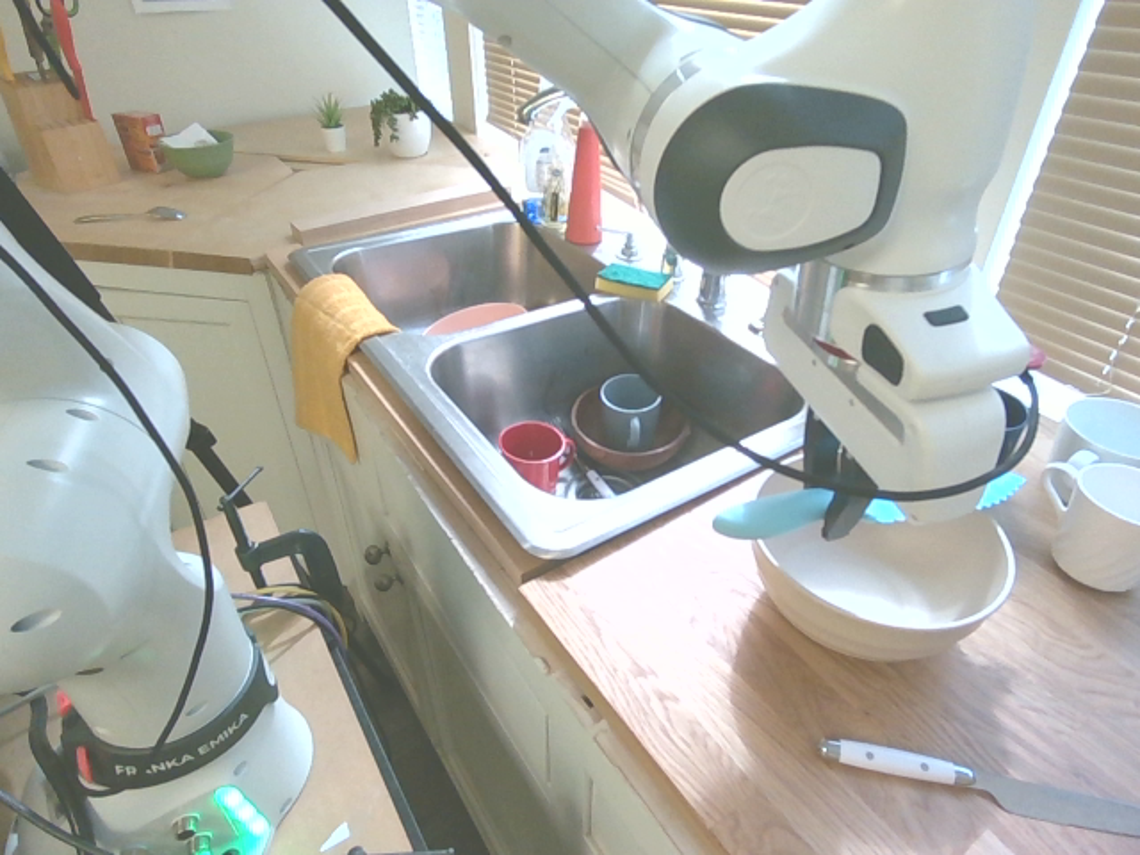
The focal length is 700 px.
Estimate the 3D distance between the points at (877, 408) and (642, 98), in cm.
20.9
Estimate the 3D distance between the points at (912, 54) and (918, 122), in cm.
2.7
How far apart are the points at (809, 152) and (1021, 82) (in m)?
0.108
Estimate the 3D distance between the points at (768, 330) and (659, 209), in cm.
21.7
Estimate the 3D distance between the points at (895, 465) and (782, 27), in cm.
22.6
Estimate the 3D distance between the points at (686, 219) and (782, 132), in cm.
5.2
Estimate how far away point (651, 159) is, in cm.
31.6
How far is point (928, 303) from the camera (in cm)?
34.8
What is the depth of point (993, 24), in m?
0.282
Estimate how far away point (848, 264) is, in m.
0.357
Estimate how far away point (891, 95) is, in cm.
29.2
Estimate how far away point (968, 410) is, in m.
0.341
